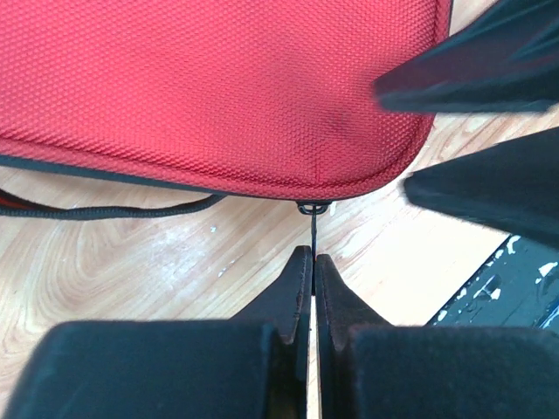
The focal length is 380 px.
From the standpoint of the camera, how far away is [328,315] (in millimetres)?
83

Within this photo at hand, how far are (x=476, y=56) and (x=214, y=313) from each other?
0.187m

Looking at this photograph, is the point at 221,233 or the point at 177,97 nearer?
the point at 177,97

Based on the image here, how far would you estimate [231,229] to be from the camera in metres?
0.220

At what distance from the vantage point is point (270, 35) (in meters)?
0.116

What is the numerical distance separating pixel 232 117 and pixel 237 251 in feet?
0.381

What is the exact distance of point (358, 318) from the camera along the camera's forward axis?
0.267 feet

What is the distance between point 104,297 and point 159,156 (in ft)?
0.430

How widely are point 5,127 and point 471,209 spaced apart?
0.433 feet

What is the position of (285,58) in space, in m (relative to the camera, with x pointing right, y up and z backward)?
(0.002, 0.046, -0.116)

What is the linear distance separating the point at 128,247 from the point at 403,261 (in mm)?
162

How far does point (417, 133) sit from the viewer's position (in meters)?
0.117

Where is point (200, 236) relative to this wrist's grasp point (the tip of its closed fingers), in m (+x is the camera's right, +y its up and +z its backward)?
(-0.058, 0.005, -0.069)

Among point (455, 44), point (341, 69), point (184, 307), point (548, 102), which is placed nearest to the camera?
point (548, 102)

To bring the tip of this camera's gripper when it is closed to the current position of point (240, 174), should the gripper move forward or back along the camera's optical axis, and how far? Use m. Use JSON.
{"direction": "back", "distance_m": 0.030}

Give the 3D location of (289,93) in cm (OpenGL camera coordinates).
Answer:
(0.3, 3.6, -11.7)

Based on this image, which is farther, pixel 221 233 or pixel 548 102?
pixel 221 233

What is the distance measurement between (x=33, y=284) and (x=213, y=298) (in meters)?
0.093

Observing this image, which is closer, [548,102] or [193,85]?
[548,102]

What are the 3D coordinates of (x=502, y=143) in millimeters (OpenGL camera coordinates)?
(73, 22, -117)

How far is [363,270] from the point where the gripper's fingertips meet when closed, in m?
0.093

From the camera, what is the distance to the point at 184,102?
0.117 meters

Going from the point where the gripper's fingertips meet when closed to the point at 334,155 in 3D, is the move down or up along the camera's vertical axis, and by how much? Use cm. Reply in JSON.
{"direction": "up", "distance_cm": 3.7}

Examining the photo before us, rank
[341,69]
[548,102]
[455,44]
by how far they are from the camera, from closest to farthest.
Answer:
[548,102] → [455,44] → [341,69]

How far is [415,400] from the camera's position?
0.097 feet

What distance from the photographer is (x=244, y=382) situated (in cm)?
3.3

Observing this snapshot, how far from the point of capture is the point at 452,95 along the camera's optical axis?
0.083 metres
